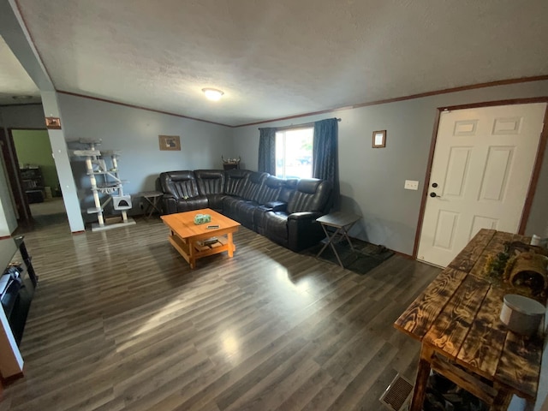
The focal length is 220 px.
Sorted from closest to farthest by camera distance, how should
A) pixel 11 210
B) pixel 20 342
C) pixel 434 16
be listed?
pixel 434 16, pixel 20 342, pixel 11 210

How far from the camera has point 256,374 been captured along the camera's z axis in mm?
1416

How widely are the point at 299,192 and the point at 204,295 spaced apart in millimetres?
2294

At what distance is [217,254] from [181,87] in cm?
250

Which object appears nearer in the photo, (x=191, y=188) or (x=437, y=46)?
(x=437, y=46)

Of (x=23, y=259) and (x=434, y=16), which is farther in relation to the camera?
(x=23, y=259)

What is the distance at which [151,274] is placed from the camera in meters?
2.55

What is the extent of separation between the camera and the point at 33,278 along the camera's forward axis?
2.30 metres

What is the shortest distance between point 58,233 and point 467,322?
5.50 meters

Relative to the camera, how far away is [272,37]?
175 centimetres

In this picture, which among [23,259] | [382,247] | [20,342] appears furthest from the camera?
[382,247]

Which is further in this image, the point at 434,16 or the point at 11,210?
the point at 11,210

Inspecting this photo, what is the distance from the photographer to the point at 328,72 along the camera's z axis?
89.0 inches

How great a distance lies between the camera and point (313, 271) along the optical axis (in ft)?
8.70

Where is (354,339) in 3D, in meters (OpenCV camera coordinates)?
(0.62, 1.03, 1.68)

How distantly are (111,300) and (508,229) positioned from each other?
402 cm

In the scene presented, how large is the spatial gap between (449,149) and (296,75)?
193 centimetres

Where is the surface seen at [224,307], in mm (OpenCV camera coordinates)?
(-453, 942, 2014)

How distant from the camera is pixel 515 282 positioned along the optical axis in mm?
1095

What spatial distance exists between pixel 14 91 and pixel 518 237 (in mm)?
6917

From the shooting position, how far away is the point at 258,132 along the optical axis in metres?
5.30

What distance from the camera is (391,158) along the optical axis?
9.82 ft

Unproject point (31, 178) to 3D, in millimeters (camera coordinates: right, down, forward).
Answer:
(-7430, -826, 6695)
